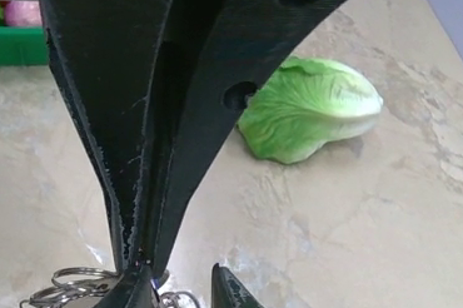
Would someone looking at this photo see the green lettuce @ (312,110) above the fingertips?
yes
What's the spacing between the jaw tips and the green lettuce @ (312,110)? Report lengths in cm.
45 cm
